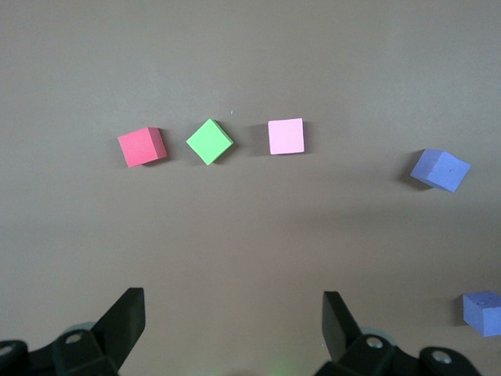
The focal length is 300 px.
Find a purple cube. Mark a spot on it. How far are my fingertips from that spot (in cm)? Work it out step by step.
Where the fingertips would meet: pixel (233, 306), depth ≈ 16.4 cm
Purple cube: pixel (481, 314), depth ≈ 59.8 cm
Forward = object depth - fingertip depth = 59.8 - 16.4 = 43.4 cm
Right of the fingertips ≈ 46.5 cm
Down from the fingertips ≈ 18.2 cm
Total distance = √(forward² + right² + down²) = √(43.4² + 46.5² + 18.2²) = 66.2 cm
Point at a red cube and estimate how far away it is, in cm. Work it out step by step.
Pixel: (142, 146)
Edge pixels: (123, 153), (161, 140)
Size in the image = √((161 - 123)² + (153 - 140)²) = 40 px
Physical size ≈ 7.5 cm
Depth = focal length × physical size / size in the image = 300 × 7.5 / 40 = 56.2 cm
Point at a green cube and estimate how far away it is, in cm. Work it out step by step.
Pixel: (210, 141)
Edge pixels: (197, 154), (223, 129)
Size in the image = √((223 - 197)² + (154 - 129)²) = 36 px
Physical size ≈ 6.6 cm
Depth = focal length × physical size / size in the image = 300 × 6.6 / 36 = 55.0 cm
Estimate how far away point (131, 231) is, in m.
0.643
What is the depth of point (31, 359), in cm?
10.0
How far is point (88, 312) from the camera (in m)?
0.677
